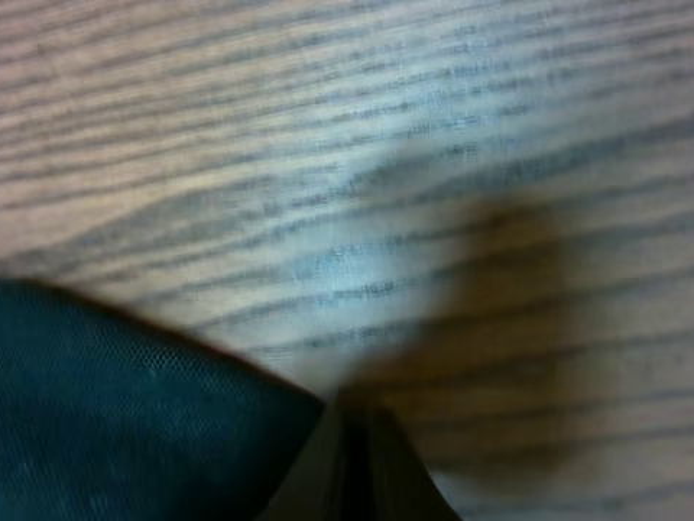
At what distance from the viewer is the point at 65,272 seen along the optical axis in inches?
4.30

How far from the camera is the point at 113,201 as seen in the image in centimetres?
10.5

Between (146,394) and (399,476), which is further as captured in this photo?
(146,394)

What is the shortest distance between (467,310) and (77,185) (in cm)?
9.0

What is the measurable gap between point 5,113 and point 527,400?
5.15 inches

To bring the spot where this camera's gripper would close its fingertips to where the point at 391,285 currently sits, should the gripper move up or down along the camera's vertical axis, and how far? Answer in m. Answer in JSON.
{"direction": "up", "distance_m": 0.029}

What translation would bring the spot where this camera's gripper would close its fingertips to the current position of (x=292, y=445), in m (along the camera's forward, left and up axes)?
(0.005, 0.013, -0.005)

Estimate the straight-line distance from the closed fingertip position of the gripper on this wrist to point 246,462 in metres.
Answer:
0.03

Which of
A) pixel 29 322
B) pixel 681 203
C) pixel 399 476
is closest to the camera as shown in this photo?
pixel 399 476

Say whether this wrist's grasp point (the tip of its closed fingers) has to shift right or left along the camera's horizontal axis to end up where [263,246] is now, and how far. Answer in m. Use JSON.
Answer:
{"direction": "left", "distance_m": 0.019}

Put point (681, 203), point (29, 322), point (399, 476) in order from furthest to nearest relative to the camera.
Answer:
point (29, 322) > point (681, 203) > point (399, 476)

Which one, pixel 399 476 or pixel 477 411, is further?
pixel 477 411

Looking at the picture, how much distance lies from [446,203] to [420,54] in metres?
0.03

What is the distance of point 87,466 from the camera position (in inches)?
4.14

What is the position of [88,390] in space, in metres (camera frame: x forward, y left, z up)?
(0.105, 0.057, -0.029)

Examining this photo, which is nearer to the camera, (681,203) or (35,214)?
(681,203)

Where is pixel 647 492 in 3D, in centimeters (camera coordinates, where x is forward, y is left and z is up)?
(9.0, -5.9, -4.5)

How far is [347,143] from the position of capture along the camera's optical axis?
9.4 centimetres

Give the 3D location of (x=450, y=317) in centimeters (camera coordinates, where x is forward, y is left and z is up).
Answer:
(9.4, -2.1, -1.1)

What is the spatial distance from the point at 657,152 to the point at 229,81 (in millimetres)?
84

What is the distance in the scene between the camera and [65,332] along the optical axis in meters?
0.11

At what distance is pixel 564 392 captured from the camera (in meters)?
0.09

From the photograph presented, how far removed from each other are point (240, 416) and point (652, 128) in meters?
0.10

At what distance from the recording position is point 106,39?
102 millimetres

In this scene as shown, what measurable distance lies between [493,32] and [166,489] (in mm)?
116

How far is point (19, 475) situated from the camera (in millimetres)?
107

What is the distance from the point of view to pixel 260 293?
10.1 centimetres
